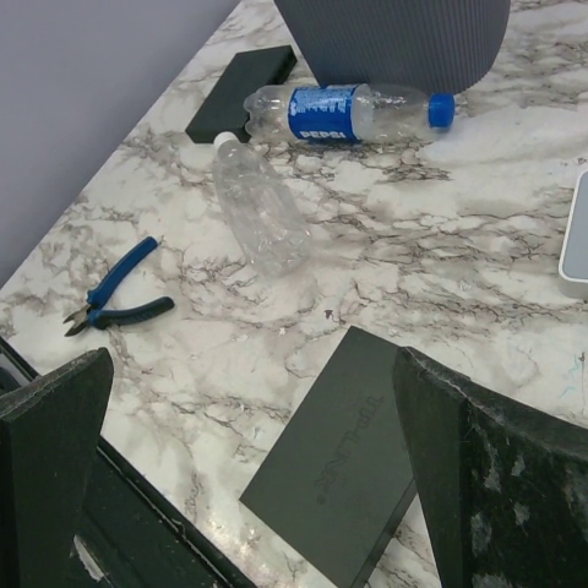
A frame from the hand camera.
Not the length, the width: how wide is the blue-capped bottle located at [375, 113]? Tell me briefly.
About 2.1 inches.
